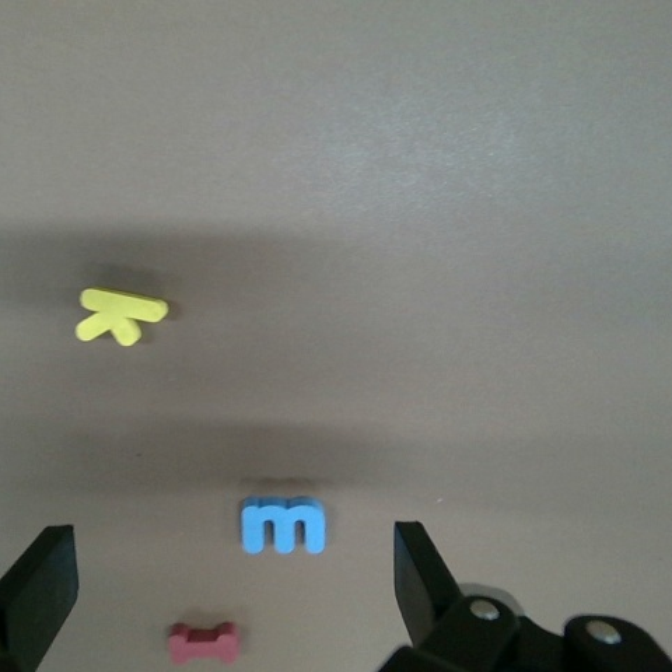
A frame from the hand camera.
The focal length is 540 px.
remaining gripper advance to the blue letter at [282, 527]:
0.070 m.
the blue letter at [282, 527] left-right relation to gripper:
Right.
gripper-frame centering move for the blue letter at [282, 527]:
Right: 0.017 m; down: 0.032 m.
